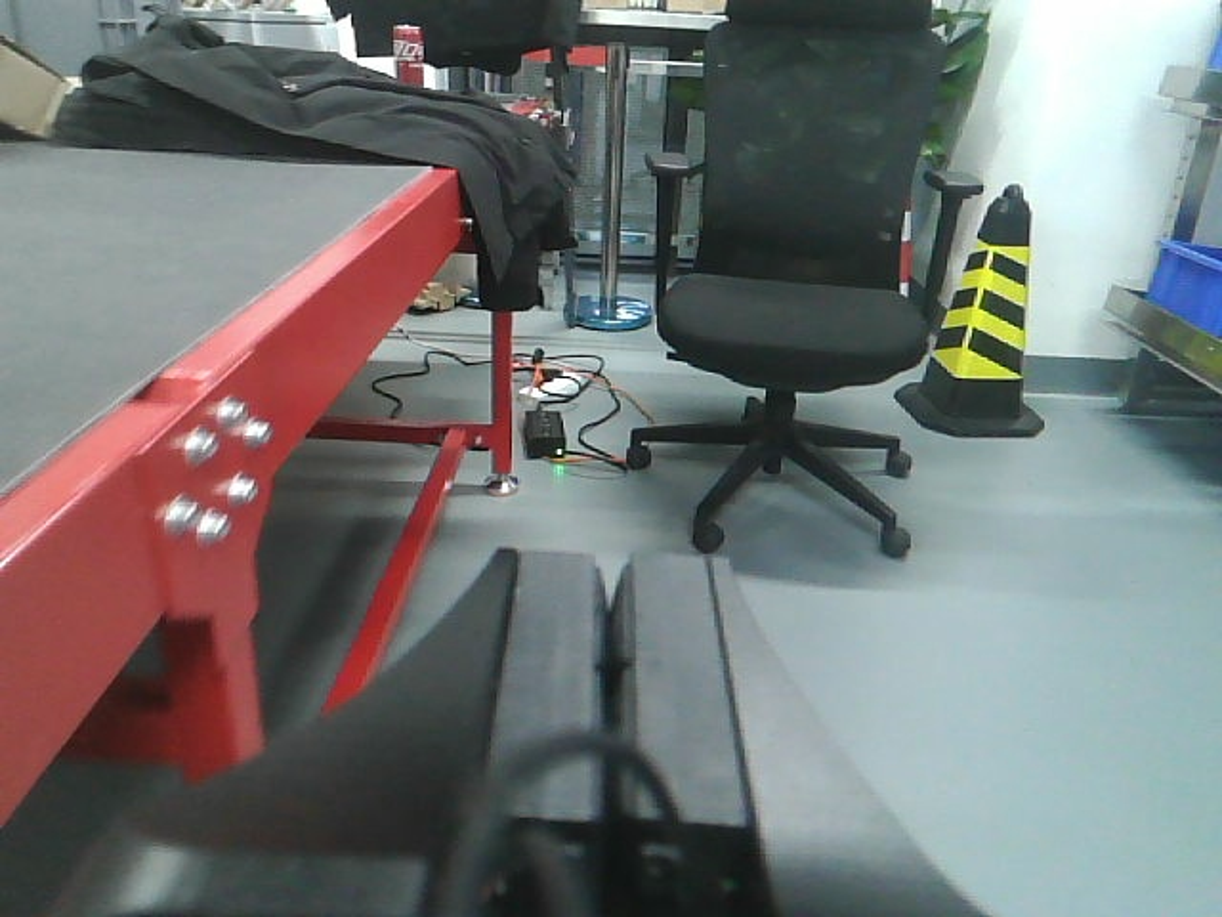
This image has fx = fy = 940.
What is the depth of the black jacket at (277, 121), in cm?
138.3
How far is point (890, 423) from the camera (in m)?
2.47
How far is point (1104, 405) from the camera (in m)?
2.56
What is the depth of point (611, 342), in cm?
296.8
